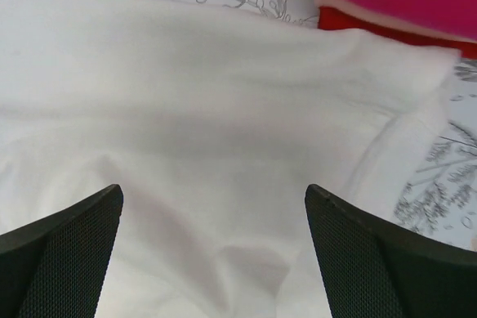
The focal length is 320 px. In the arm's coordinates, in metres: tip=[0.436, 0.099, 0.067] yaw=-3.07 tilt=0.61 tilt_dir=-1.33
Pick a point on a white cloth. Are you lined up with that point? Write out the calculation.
White cloth: pixel (214, 111)
Going straight down, the gripper lands at: (226, 152)
Gap right in the image ≈ -0.008 m
Gap up in the image ≈ 0.027 m
Image right, in the arm's axes = (cos(yaw), sin(yaw)) = (cos(-3.07), sin(-3.07)) = (-0.997, -0.072)
Image up, in the arm's axes = (-sin(yaw), cos(yaw)) = (0.072, -0.997)
Move = gap right × image right + gap up × image up = -0.008 × (-0.997, -0.072) + 0.027 × (0.072, -0.997) = (0.010, -0.026) m
Target = tip + move = (0.436, 0.099) + (0.010, -0.026) = (0.446, 0.073) m
Distance to move = √(0.010² + (-0.026)²) = 0.028 m
Lined up (within 0.02 m)? 0.028 ≥ 0.02, so no
